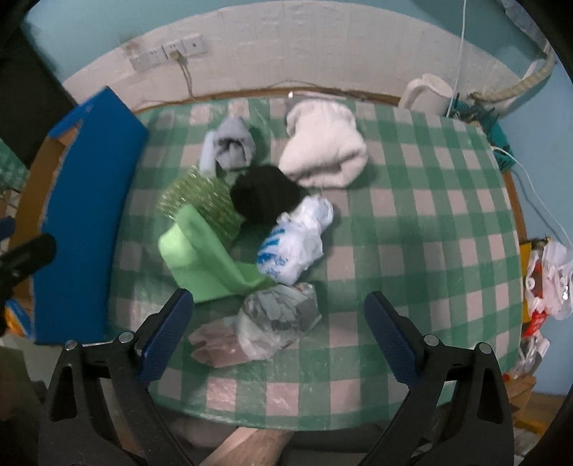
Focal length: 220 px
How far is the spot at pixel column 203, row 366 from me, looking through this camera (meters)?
0.186
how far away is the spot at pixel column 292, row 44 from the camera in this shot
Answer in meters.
0.542
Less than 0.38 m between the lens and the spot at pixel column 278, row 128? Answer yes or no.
Yes
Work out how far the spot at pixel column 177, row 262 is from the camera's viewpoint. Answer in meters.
0.224
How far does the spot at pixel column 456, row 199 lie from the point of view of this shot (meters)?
0.224
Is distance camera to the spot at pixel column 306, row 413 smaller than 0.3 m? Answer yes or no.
Yes
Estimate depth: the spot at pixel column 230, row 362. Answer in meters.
0.164
